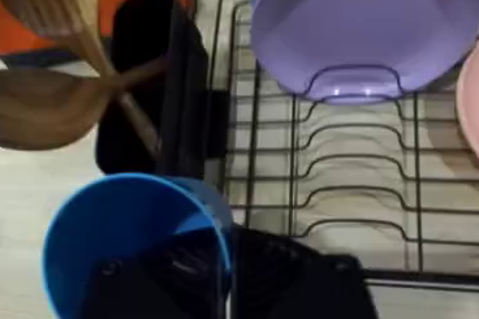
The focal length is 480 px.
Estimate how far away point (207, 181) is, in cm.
46.8
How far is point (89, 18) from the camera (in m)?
0.338
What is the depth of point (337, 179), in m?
0.445
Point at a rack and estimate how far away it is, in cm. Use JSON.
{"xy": [361, 180], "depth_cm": 44.0}
